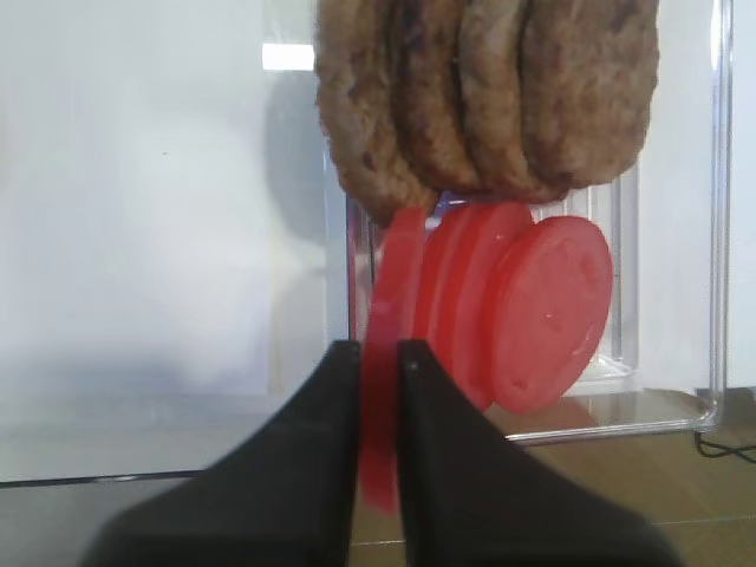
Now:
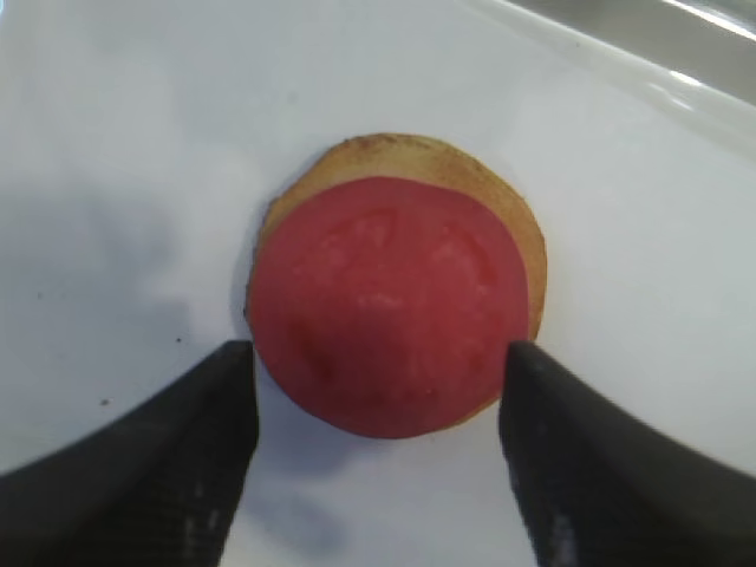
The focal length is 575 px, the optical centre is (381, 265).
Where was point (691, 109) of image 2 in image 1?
out of view
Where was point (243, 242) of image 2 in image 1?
out of view
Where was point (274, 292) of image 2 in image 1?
out of view
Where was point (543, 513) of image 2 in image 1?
on the gripper
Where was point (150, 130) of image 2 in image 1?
out of view
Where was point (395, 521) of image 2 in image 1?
out of view
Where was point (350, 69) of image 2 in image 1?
out of view
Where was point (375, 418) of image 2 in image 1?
out of view
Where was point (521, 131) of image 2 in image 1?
out of view
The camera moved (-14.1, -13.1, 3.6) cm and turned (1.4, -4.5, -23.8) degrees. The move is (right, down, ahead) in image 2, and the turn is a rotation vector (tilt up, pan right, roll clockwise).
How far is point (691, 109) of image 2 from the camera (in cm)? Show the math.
In image 1: out of view, so can't triangulate
Depth ≈ 19.2 cm
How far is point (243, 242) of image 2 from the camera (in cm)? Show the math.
In image 1: out of view, so can't triangulate
Depth ≈ 19.5 cm
